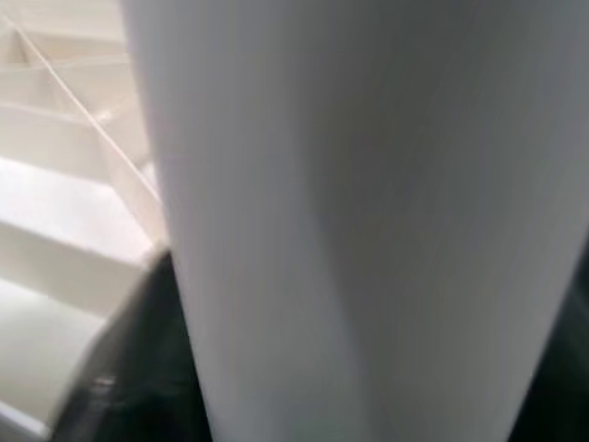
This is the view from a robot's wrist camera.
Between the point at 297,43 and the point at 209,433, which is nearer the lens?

point at 297,43

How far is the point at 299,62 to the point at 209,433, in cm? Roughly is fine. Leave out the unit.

5

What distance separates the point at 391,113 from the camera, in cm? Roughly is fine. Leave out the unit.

4

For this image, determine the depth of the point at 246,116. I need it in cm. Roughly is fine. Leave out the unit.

5

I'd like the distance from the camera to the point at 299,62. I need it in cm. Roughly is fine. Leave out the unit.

4

